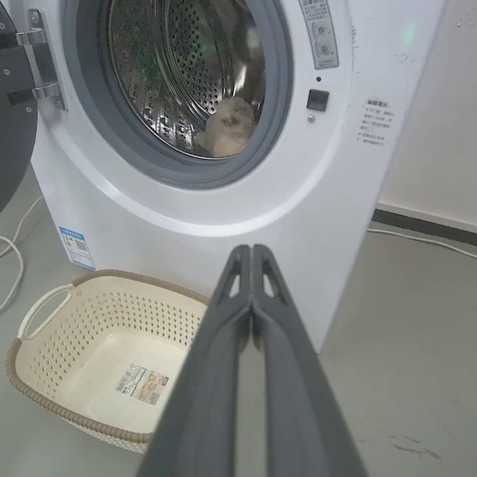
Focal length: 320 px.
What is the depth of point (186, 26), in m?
0.74
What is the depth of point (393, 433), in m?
0.55
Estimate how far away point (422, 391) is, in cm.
60.5
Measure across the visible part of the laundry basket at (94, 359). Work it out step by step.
True span ≈ 25.3 cm
Endpoints: (68, 421), (131, 273)
Apparent span = √((131 − 68)² + (421 − 273)²) = 161 px
